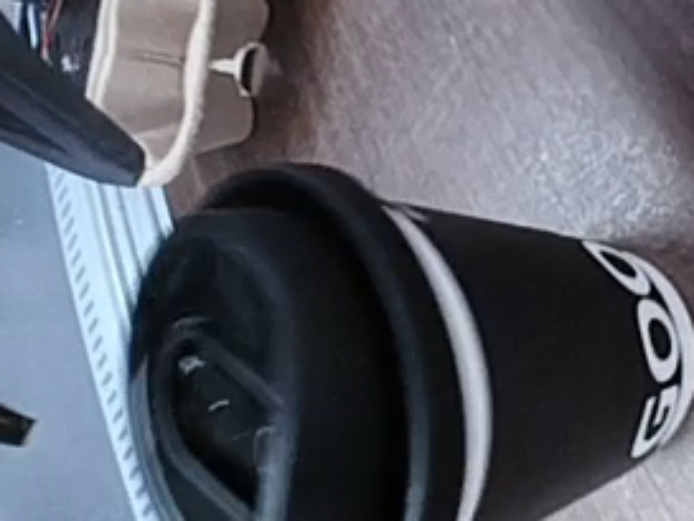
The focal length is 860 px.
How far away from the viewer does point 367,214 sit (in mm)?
140

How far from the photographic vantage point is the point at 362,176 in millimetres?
303

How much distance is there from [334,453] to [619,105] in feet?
0.458

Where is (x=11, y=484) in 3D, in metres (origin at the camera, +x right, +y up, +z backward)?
(-0.266, -0.179, -0.637)

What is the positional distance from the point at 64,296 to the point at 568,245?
40.6 cm

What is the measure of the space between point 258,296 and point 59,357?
17.11 inches

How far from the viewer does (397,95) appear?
28.8 cm

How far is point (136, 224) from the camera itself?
0.441 metres

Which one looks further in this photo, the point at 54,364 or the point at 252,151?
the point at 54,364

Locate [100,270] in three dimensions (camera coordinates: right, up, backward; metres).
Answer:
(-0.139, -0.008, -0.476)

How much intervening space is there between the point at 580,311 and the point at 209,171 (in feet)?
0.819

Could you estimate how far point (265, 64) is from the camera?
0.349m

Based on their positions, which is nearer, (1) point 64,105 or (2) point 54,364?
(1) point 64,105

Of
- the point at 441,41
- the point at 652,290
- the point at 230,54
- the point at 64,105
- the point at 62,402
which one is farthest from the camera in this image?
the point at 62,402

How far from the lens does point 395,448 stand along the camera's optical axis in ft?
0.430

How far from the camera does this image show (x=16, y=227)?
1.953 ft

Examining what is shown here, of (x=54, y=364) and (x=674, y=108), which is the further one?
(x=54, y=364)

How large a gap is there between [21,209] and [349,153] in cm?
35.9

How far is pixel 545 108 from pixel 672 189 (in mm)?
48

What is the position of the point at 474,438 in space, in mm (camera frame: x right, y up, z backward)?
(19, -28, -133)

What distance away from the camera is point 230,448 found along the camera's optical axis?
152mm

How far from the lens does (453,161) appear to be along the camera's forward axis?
0.269 metres

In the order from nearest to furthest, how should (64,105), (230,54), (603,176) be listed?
(64,105), (603,176), (230,54)
